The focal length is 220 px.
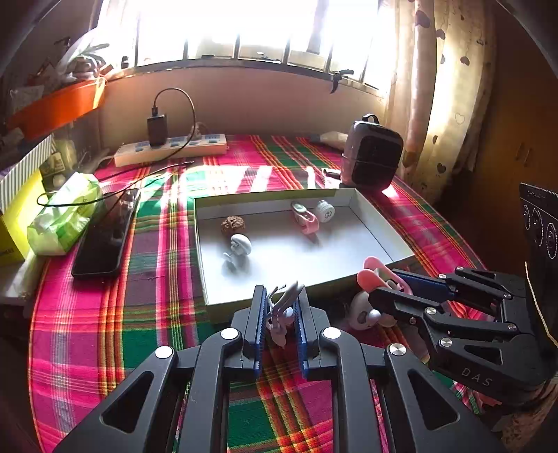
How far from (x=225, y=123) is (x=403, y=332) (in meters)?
0.612

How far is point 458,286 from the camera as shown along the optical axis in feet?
0.389

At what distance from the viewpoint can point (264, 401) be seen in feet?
0.432

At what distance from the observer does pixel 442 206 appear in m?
0.881

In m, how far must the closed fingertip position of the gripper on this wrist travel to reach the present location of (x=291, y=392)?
0.091

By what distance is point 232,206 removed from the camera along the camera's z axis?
0.268 m

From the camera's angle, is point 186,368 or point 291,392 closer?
point 186,368

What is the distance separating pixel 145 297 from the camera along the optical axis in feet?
0.581

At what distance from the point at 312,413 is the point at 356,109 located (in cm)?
78.6

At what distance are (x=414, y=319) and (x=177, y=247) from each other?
0.238 m

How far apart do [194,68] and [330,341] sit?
2.042 ft

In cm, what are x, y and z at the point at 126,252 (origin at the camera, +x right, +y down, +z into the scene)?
(-18.1, 1.9, 20.8)

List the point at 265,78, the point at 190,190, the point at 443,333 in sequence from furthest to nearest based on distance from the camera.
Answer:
the point at 265,78 → the point at 190,190 → the point at 443,333

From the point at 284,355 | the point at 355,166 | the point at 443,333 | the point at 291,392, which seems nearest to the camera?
the point at 443,333

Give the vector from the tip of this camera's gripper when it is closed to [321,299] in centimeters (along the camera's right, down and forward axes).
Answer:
(4.2, 2.7, 7.3)

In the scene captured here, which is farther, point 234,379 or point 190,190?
point 190,190

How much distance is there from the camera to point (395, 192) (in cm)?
43.6

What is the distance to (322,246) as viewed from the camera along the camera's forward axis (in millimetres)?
265

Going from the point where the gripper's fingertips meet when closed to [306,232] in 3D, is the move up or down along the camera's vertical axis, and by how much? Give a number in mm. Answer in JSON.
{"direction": "up", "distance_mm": 40}

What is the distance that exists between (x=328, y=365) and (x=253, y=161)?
411 millimetres

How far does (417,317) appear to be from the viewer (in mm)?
106

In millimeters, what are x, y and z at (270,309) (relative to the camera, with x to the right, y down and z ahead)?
(-5, 41, 116)

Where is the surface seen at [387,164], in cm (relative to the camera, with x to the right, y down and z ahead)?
(20.7, -13.7, 35.5)

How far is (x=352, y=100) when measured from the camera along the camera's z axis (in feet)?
1.899

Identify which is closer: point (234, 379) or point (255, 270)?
point (234, 379)

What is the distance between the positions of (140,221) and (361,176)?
14.64 inches

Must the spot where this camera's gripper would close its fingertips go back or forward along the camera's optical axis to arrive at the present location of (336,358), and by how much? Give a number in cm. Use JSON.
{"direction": "back", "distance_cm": 6.2}
